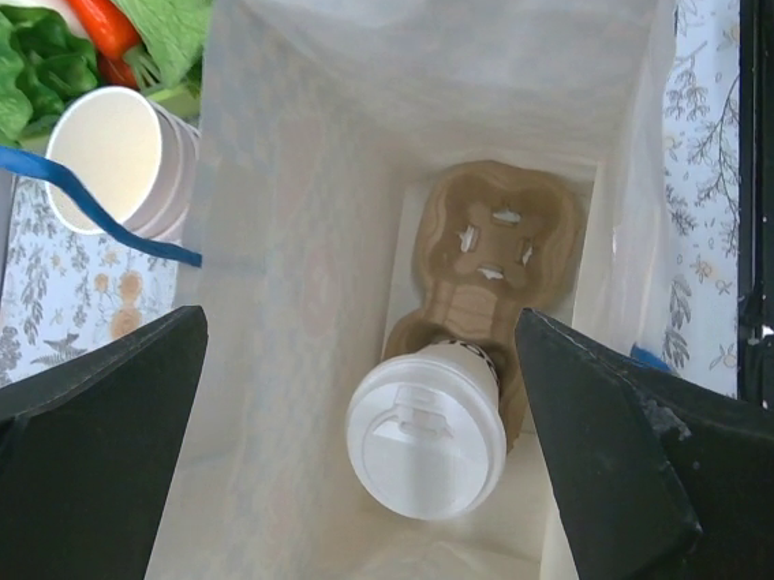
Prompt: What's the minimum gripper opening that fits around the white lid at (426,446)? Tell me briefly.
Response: I'd estimate 9 centimetres.

